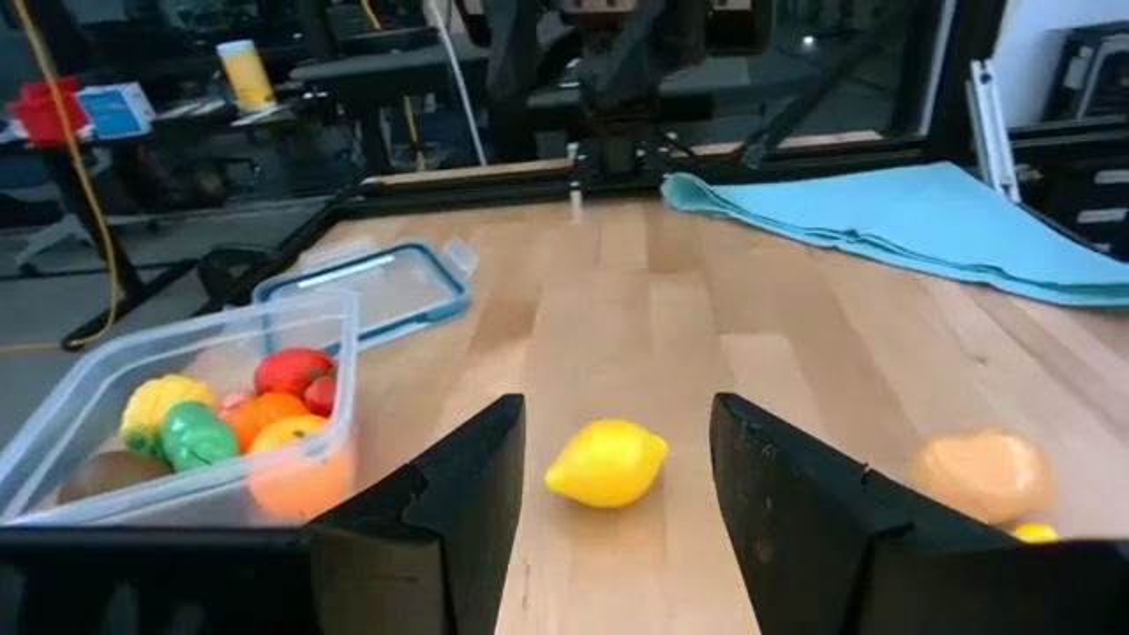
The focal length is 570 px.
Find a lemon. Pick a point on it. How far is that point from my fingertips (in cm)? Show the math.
Where the fingertips would meet: at (623, 423), depth ≈ 11.0 cm
Lemon: at (602, 473), depth ≈ 27.6 cm
Forward = object depth − fingertip depth = 27.6 − 11.0 = 16.6 cm
Right of the fingertips ≈ 0.6 cm
Down from the fingertips ≈ 5.3 cm
Straight-line distance = √(forward² + right² + down²) = √(16.6² + 0.6² + 5.3²) = 17.4 cm
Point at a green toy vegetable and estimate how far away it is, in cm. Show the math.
Pixel: (198, 438)
Opposite edges: (163, 445), (225, 424)
Size in the image = √((225 − 163)² + (445 − 424)²) = 65 px
Physical size ≈ 3.5 cm
Distance = focal length × physical size / size in the image = 570 × 3.5 / 65 = 30.7 cm
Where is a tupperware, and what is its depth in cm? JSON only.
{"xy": [209, 346], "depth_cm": 39.5}
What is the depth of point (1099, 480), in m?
0.27
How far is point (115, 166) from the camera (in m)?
3.26
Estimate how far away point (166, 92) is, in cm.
212.6
